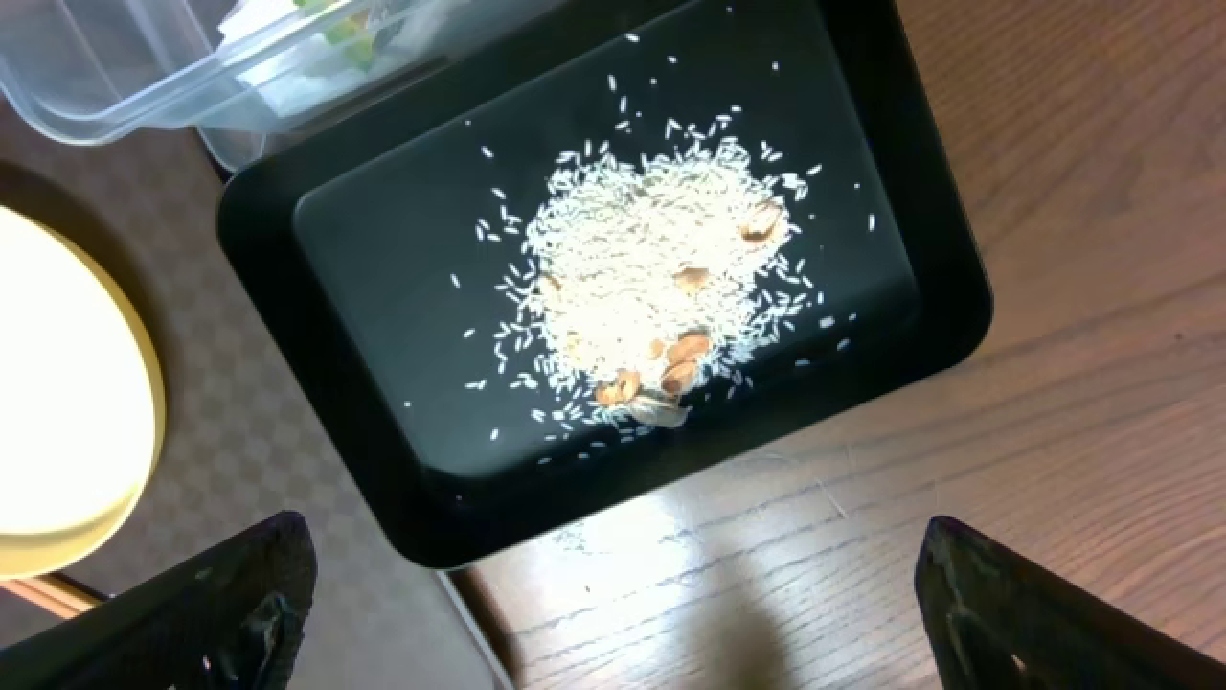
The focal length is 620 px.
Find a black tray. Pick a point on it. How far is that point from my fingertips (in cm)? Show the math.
Where the fingertips would meet: pixel (606, 570), depth ~ 9.5 cm
Black tray: pixel (347, 213), depth ~ 27.9 cm
Ahead = object depth - fingertip depth = 27.9 - 9.5 = 18.4 cm
Right of the fingertips ~ -11.7 cm
Down from the fingertips ~ -9.3 cm
Distance = sqrt(ahead**2 + right**2 + down**2) = sqrt(18.4**2 + (-11.7)**2 + (-9.3)**2) = 23.7 cm
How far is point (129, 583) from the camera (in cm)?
32.2
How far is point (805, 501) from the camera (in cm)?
30.6
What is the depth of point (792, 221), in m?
0.27
